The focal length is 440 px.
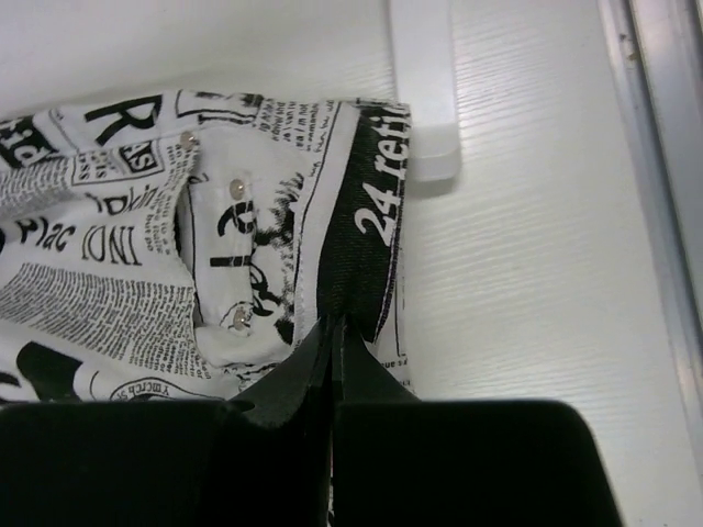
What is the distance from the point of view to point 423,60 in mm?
209

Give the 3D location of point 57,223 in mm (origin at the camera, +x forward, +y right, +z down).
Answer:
(232, -160, -23)

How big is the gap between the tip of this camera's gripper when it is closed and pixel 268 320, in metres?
0.057

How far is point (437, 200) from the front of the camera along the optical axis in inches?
9.13

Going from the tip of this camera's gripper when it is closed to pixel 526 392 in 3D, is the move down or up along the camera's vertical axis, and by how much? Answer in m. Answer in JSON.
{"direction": "down", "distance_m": 0.049}

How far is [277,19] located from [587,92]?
0.168 meters

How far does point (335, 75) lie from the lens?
233mm

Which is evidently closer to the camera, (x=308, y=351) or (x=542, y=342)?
(x=308, y=351)

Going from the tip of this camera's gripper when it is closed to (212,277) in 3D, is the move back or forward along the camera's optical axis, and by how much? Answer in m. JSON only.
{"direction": "forward", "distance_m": 0.058}

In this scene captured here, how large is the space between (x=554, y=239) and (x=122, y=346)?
228mm

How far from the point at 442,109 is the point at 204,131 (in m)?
0.114

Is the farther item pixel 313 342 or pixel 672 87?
pixel 672 87

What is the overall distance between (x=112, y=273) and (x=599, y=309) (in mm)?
253

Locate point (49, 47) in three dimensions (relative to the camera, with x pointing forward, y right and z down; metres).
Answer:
(0.255, -0.180, -0.130)

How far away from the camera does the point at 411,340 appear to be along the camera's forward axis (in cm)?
24.0

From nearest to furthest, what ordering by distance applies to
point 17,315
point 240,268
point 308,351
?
1. point 308,351
2. point 240,268
3. point 17,315

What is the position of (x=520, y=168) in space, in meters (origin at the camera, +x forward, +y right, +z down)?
(0.225, 0.087, -0.051)

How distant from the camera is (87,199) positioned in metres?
0.225

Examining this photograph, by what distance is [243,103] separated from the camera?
201 mm

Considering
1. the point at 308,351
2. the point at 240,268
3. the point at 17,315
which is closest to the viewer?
the point at 308,351

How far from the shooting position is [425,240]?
234mm

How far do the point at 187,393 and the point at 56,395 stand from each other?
0.072m

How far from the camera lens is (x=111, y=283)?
222 mm

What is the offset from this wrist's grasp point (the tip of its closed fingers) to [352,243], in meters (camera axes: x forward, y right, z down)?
(0.011, 0.005, -0.028)

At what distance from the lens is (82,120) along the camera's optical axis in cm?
21.3

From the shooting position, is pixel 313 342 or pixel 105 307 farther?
pixel 105 307

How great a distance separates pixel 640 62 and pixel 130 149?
0.857ft
